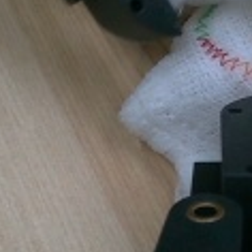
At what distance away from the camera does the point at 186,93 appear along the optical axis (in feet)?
0.315

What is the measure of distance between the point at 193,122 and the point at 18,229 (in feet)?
0.164

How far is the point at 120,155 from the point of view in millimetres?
123

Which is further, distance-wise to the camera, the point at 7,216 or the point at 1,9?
the point at 1,9

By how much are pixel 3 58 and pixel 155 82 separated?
0.188 ft

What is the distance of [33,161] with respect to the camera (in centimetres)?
12.5

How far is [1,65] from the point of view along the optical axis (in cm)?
13.8

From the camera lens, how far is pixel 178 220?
6.6 centimetres

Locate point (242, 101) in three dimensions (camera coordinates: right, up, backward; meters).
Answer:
(0.024, 0.005, -0.093)

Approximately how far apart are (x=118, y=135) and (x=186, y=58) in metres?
0.036

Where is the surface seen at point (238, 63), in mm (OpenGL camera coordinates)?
(23, 13, -95)

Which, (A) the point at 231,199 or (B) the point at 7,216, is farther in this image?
(B) the point at 7,216

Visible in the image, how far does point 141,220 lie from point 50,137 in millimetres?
33

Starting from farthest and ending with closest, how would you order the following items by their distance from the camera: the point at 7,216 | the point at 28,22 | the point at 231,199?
the point at 28,22, the point at 7,216, the point at 231,199

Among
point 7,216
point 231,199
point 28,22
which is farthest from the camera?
point 28,22

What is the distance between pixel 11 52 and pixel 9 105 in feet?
0.056

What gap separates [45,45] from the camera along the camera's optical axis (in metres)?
0.139

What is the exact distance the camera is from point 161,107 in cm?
9.8

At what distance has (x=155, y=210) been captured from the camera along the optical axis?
115 millimetres

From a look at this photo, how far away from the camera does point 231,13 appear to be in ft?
0.358

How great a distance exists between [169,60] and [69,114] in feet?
0.131

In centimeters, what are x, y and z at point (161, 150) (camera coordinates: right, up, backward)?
(0.8, -0.5, -10.5)
